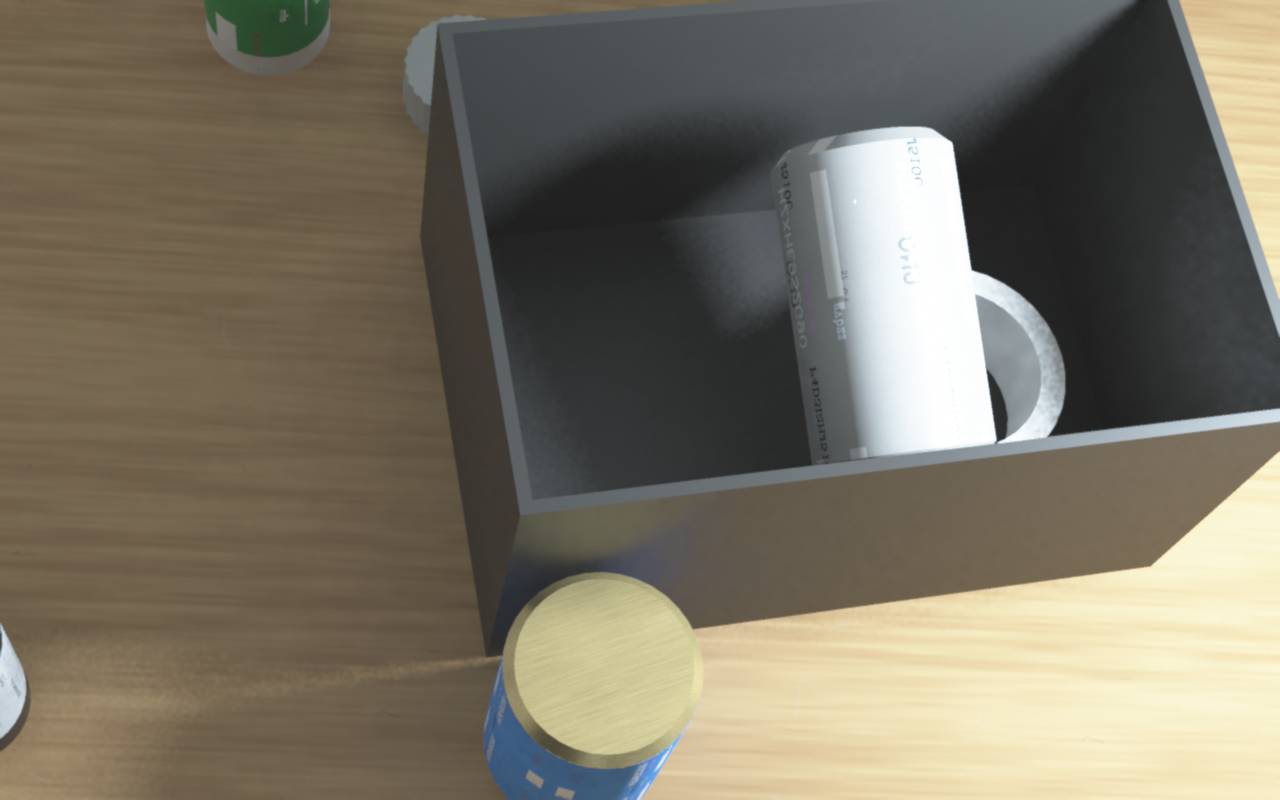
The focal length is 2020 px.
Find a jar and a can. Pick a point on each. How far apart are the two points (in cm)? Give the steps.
Jar: at (881, 295), depth ≈ 78.1 cm
Can: at (591, 691), depth ≈ 72.8 cm
Gap across the image ≈ 18.3 cm
Depth gap = 78.1 − 72.8 = 5.3 cm
Straight-line distance = √(gap across the image² + depth gap²) = √(18.3² + 5.3²) = 19.1 cm
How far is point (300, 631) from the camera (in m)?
0.836
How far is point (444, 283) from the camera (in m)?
0.839
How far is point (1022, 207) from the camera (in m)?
0.965
